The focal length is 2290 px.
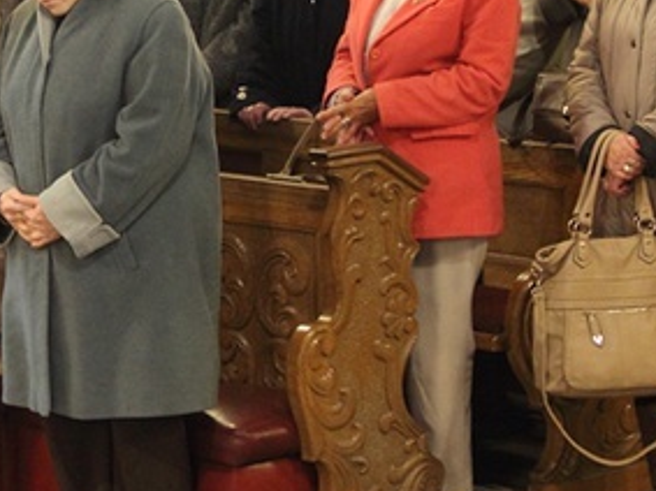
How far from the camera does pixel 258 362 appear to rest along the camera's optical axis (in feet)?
18.0

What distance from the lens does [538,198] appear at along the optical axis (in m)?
6.03

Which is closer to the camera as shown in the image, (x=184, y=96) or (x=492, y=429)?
(x=184, y=96)

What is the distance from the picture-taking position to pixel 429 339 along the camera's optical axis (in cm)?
557

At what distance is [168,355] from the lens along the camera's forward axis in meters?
4.95

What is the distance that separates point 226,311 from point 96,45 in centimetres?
87

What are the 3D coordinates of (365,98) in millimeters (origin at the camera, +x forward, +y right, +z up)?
(5429, 87, 347)

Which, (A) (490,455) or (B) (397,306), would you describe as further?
(A) (490,455)

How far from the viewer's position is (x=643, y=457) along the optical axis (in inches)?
224

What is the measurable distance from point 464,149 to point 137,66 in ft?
3.06

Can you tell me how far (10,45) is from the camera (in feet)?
16.9

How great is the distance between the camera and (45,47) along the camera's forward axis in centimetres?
502

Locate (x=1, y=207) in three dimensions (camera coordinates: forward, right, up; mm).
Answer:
(5010, -718, 83)

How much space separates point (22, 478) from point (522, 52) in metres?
1.73

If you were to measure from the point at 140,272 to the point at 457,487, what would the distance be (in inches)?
45.0

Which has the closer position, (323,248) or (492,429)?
(323,248)

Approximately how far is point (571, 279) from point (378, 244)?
0.45 m

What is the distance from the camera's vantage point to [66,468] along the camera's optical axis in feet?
17.0

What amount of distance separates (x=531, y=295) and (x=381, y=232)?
0.38 meters

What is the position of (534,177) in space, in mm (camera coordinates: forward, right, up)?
(6018, 534, 178)

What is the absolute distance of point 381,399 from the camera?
5.40 m
